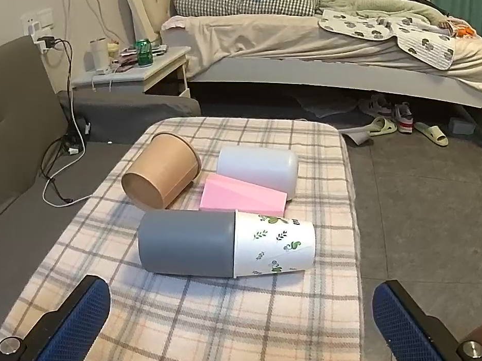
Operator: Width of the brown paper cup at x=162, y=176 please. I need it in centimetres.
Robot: It's about 8.0 cm across.
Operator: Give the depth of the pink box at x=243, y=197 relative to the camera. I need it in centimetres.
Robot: That's 36.2 cm.
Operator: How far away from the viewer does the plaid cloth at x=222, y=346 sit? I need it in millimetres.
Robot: Depth: 272 mm.
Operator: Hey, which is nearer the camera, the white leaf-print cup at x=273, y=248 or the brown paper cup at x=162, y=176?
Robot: The white leaf-print cup is nearer the lens.
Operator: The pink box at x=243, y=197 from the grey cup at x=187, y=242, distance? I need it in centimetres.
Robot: ~9.1 cm
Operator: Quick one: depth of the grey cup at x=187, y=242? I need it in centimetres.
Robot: Roughly 30.4 cm.
